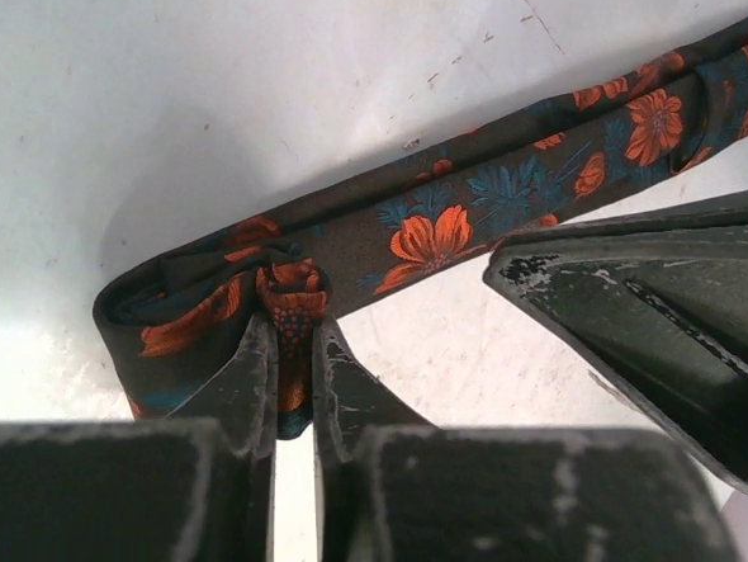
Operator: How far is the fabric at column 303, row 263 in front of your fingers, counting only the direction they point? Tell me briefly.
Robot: The fabric is 0.3 in ahead.
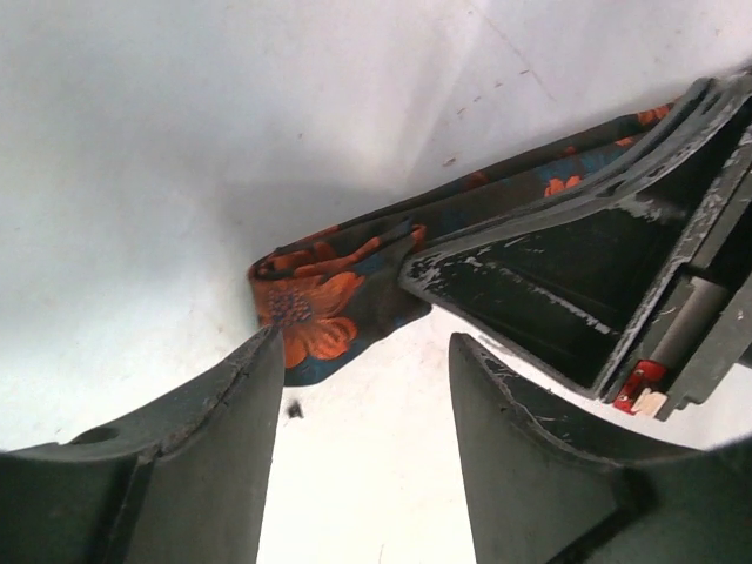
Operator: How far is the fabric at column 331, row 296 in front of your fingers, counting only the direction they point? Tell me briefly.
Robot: The fabric is 0.8 in ahead.
